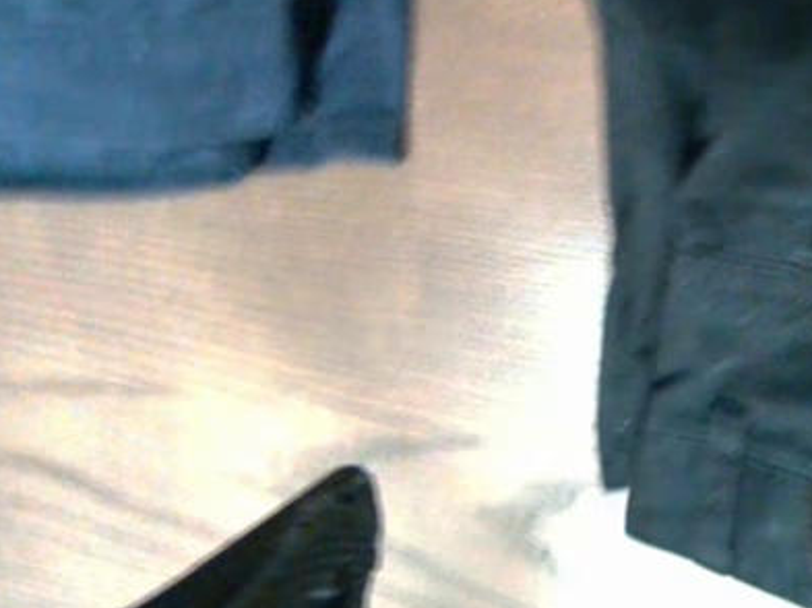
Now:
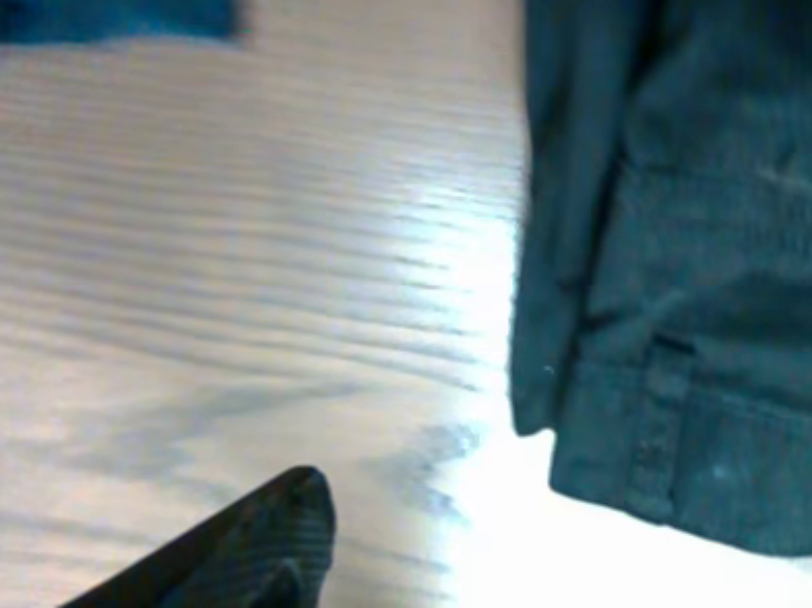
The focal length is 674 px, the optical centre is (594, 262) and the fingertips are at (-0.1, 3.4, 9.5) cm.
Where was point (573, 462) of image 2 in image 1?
[645, 509]
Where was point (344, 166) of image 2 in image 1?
[472, 257]
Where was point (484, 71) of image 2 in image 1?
[576, 177]
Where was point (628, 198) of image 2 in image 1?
[684, 277]
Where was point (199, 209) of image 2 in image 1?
[364, 292]
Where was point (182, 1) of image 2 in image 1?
[364, 138]
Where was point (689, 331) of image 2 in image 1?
[744, 394]
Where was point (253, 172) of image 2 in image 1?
[405, 263]
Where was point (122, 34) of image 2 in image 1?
[325, 164]
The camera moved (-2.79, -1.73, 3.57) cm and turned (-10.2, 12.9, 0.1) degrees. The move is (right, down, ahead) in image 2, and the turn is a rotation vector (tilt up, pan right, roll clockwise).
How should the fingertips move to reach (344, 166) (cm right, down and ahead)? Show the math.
Match in image 1: (472, 257)
Lens distortion: small
Corrected for the turn = (472, 257) rotated by (10.2, -12.9, -0.1) degrees = (301, 131)
Disparity in x = 301 - 344 = -43 px
Pixels from centre = 301 - 594 = -293 px
Depth = (focal length × move right - pixels from centre × move ahead) / disparity = (674 × (-2.79) - (-293) × 3.57) / (-43) = (-1880.46 - (-1046.01)) / (-43) = -834.45 / (-43) = 19.4 cm
Right of the camera = (x - centre x) × depth / focal length = (344 - 594) × 19.4 / 674 = -7.2 cm
Down from the camera = (y - centre y) × depth / focal length = (166 - 262) × 19.4 / 674 = -2.8 cm
Offset = (right, down, depth) - fingertips = (-7.2, -2.8, 19.4) - (-0.1, 3.4, 9.5) = (-7.1, -6.2, 9.9) cm
Would the fingertips close on that exact spot? no
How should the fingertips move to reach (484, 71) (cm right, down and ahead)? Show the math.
Match in image 1: (576, 177)
Lens distortion: small
Corrected for the turn = (576, 177) rotated by (10.2, -12.9, -0.1) degrees = (416, 46)
Disparity in x = 416 - 484 = -68 px
Pixels from centre = 416 - 594 = -178 px
Depth = (focal length × move right - pixels from centre × move ahead) / disparity = (674 × (-2.79) - (-178) × 3.57) / (-68) = (-1880.46 - (-635.46)) / (-68) = -1245 / (-68) = 18.3 cm
Right of the camera = (x - centre x) × depth / focal length = (484 - 594) × 18.3 / 674 = -3.0 cm
Down from the camera = (y - centre y) × depth / focal length = (71 - 262) × 18.3 / 674 = -5.2 cm
Offset = (right, down, depth) - fingertips = (-3.0, -5.2, 18.3) - (-0.1, 3.4, 9.5) = (-2.9, -8.6, 8.8) cm
Would the fingertips close on that exact spot? no
